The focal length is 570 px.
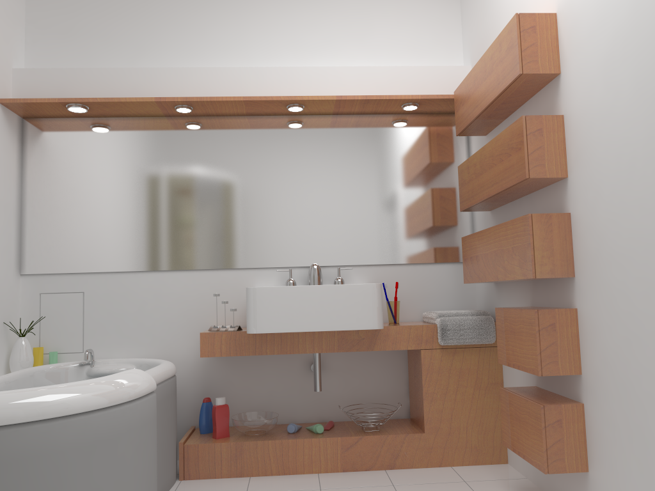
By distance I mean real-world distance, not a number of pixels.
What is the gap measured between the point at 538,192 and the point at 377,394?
146cm

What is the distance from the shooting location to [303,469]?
279cm

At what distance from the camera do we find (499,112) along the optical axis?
2.66 metres

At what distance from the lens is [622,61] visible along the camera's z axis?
179 centimetres

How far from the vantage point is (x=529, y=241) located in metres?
2.15

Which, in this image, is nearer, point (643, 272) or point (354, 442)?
point (643, 272)

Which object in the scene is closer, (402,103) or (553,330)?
(553,330)

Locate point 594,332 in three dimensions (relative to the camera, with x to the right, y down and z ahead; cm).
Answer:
(94, 31, 200)

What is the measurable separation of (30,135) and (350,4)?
2008mm

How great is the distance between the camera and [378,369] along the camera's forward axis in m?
3.22

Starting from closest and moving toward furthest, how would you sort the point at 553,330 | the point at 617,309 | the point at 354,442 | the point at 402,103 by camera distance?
1. the point at 617,309
2. the point at 553,330
3. the point at 354,442
4. the point at 402,103

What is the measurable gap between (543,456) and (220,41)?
2.74 metres

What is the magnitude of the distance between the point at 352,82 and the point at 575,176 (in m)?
1.51

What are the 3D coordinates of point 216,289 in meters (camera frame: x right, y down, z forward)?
(-0.63, 0.25, 3.20)

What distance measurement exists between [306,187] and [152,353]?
127 centimetres

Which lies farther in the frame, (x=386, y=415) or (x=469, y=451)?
(x=386, y=415)

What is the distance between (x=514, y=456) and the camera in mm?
2772

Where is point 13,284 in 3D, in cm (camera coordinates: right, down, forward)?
(-169, 21, 306)

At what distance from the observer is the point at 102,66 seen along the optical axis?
328 centimetres

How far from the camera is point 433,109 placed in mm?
3272

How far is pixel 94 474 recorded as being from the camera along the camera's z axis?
153 centimetres

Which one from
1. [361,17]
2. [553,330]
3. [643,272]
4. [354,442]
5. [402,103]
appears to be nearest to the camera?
[643,272]

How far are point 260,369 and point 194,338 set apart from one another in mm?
407
